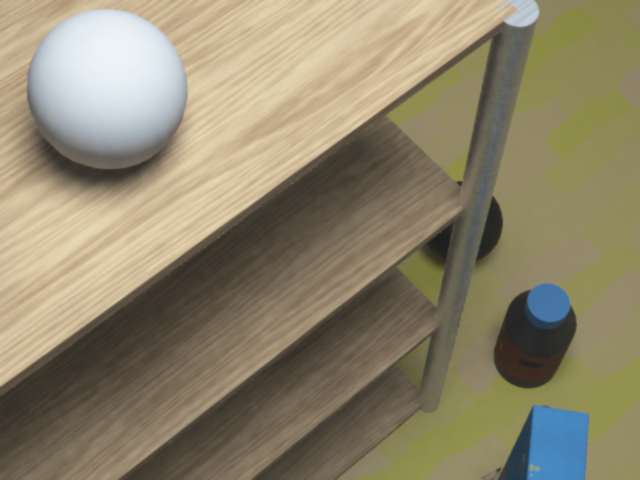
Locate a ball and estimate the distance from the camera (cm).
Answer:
(107, 89), 38.4 cm

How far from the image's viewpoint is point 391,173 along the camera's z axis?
0.609 meters

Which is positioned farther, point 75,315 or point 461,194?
point 461,194

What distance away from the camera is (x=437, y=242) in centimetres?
89.9

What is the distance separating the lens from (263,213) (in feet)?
1.963

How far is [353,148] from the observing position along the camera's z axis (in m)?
0.616

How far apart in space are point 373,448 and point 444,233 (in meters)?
0.174

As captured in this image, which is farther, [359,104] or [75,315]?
[359,104]

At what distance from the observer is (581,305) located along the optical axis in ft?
3.024

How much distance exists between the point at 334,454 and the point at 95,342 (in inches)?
13.27

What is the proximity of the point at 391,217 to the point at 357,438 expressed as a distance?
0.314 metres

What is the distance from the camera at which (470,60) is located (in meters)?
1.033

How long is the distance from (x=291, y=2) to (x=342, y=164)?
0.522 feet

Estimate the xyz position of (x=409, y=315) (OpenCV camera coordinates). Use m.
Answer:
(0.058, 0.049, 0.741)

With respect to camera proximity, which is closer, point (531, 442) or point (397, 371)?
point (531, 442)

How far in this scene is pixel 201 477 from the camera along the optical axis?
0.694 m

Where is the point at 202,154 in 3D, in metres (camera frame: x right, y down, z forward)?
(-0.044, -0.032, 0.432)

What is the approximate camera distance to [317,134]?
0.436 meters
